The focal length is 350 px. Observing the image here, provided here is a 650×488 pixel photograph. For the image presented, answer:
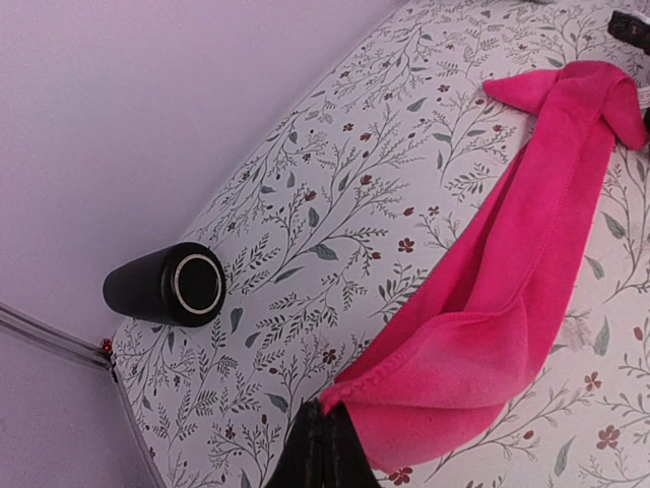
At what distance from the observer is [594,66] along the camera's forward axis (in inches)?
10.26

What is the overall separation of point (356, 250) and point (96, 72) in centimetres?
40.5

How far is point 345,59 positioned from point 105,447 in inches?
29.05

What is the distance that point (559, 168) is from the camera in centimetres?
26.0

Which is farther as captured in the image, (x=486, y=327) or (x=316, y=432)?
(x=486, y=327)

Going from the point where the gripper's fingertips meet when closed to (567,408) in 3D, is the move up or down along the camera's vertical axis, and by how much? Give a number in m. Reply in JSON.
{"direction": "down", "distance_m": 0.072}

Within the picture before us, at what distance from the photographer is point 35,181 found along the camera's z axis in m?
0.355

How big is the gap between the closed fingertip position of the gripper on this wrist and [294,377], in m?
0.237

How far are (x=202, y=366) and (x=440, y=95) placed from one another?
1.477ft

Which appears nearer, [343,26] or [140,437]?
[140,437]

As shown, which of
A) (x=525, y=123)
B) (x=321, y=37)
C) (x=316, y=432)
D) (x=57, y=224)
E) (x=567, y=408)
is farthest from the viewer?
(x=321, y=37)

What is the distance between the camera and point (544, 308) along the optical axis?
0.730 ft

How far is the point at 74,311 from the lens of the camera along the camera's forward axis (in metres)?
0.464

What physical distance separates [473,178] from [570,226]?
0.370ft

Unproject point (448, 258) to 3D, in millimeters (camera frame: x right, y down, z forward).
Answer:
(113, 17, 297)

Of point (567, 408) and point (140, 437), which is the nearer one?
point (567, 408)

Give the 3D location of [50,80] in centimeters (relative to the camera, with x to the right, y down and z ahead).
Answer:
(-34.9, -20.3, 31.7)

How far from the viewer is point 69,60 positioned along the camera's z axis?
0.323m

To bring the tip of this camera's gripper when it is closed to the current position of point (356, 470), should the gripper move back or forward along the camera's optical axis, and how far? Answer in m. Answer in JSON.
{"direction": "back", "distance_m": 0.034}

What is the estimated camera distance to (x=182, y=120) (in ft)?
1.528

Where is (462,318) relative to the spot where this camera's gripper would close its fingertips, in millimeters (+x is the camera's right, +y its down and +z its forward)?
(96, 3, 127)

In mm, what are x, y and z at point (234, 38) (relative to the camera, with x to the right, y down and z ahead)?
(-134, -304, 454)

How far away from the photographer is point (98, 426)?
387mm

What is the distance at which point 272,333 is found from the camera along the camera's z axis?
1.153 ft

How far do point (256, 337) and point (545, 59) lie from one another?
50.2 centimetres

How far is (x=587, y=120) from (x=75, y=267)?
27.15 inches

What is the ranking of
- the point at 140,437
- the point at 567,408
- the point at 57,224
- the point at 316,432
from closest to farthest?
the point at 316,432 < the point at 567,408 < the point at 140,437 < the point at 57,224
